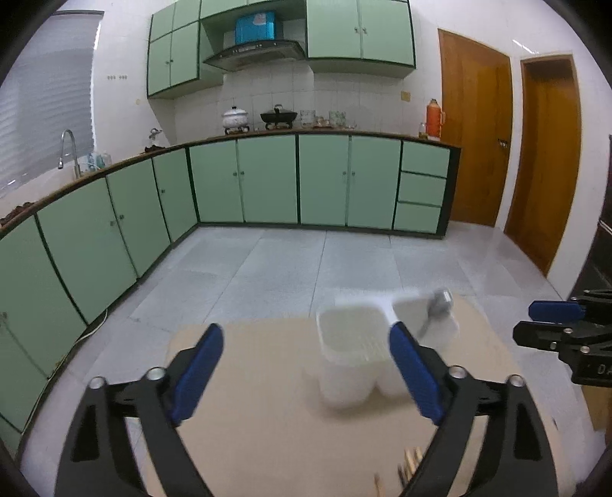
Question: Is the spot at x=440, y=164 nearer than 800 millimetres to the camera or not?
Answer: no

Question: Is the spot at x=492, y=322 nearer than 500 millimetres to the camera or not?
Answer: no

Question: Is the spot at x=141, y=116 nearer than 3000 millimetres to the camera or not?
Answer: yes

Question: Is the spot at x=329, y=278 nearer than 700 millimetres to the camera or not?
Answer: no

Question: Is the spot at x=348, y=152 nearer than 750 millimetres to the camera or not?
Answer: no

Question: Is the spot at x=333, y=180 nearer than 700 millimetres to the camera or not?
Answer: no

